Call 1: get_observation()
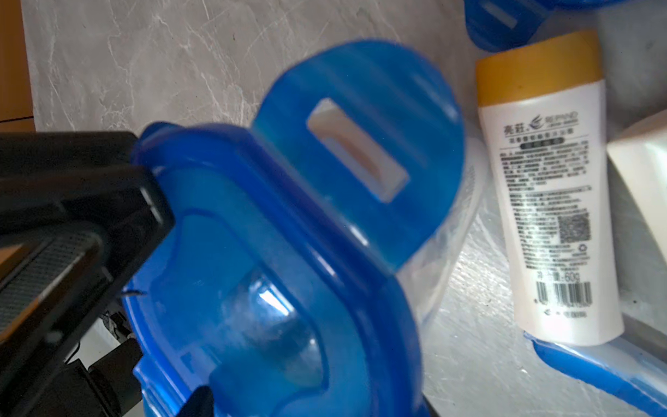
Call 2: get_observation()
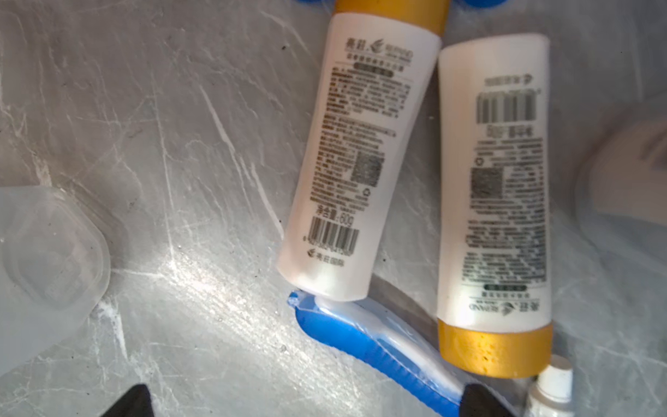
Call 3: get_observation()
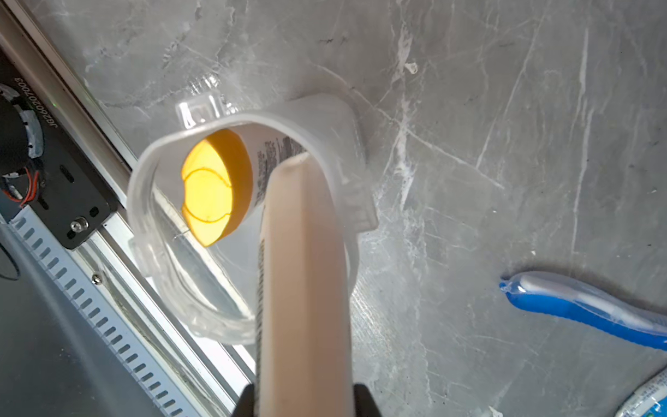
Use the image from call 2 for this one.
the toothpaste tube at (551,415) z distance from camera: 0.157 m
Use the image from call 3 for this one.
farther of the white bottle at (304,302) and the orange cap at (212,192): the orange cap
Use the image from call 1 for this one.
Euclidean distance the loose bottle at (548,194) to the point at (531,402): 0.124 m
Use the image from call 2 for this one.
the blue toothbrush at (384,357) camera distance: 0.162 m
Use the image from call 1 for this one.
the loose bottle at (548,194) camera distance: 0.153 m
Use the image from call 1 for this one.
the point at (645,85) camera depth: 0.149 m
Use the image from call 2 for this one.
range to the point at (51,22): 0.163 m
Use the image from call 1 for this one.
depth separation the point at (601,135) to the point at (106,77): 0.174 m
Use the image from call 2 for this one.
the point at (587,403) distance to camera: 0.174 m
